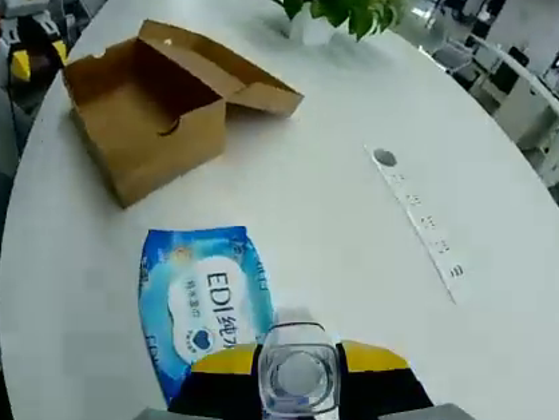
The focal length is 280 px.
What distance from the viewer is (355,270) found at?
311 mm

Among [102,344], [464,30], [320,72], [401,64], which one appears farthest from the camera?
[464,30]

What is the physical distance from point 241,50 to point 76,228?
0.516 m

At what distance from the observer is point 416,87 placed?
638 mm

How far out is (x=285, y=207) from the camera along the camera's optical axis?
344 mm

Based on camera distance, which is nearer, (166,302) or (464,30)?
(166,302)

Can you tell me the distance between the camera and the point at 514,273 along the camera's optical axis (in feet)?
1.141

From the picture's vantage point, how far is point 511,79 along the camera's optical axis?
2.787 m

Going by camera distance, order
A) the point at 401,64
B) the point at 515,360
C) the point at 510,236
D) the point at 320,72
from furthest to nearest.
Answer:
the point at 401,64 → the point at 320,72 → the point at 510,236 → the point at 515,360

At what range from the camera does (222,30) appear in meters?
0.645

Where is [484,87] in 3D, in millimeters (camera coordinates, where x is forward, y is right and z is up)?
(3030, 2946, 1845)

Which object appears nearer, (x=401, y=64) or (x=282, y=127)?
(x=282, y=127)

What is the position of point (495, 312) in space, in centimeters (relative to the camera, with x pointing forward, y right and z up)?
(30.3, 31.4, -14.8)

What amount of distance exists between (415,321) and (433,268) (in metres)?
0.084

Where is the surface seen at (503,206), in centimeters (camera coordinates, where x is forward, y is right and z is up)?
(43.6, 44.7, 1.2)

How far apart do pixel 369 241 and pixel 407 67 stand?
0.662m

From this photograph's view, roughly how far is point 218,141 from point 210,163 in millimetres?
35

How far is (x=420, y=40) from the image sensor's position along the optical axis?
11.781 feet

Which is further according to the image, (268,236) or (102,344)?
(268,236)

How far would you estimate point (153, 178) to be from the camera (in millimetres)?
308

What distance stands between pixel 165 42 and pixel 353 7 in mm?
404

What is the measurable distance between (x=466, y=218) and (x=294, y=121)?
0.328 m

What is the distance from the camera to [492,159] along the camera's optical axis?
1.722 feet
